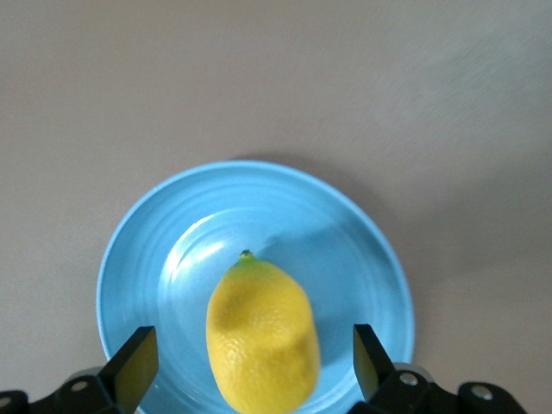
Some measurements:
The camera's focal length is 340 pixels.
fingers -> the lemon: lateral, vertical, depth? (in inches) right by 0.1; down by 0.1; back by 0.1
